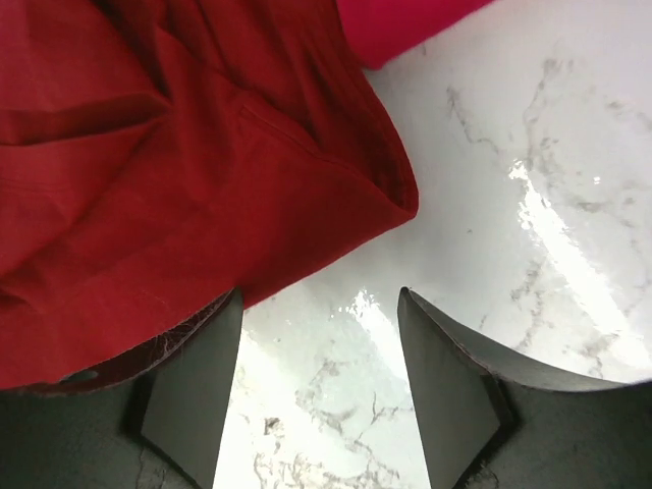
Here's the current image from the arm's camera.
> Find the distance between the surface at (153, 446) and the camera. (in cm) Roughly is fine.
Roughly 7 centimeters.
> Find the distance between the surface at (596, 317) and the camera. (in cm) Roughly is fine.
Roughly 14 centimeters.
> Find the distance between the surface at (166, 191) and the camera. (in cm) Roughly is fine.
Roughly 17 centimeters.
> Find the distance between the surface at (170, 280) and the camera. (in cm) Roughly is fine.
Roughly 18 centimeters.
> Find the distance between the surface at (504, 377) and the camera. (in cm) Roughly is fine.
Roughly 7 centimeters.
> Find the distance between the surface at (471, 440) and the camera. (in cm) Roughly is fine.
Roughly 8 centimeters.
